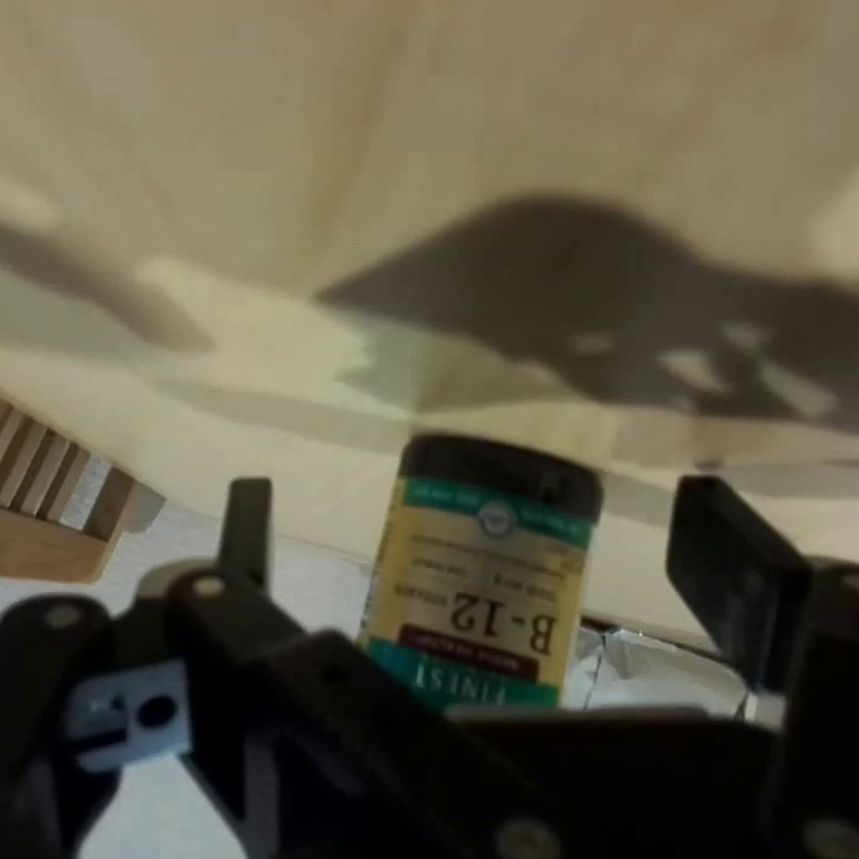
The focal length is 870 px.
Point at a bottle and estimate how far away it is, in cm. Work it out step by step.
Position in the image: (476, 579)
Edges: (376, 554), (581, 598)
Apparent span = sqrt((581 - 376)^2 + (598 - 554)^2) = 210 px
Physical span: about 4.7 cm
Distance from the camera = focal length * physical span / apparent span = 870 * 4.7 / 210 = 19.5 cm
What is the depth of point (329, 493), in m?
0.374
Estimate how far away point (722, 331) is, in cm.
11.0
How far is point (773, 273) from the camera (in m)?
0.092
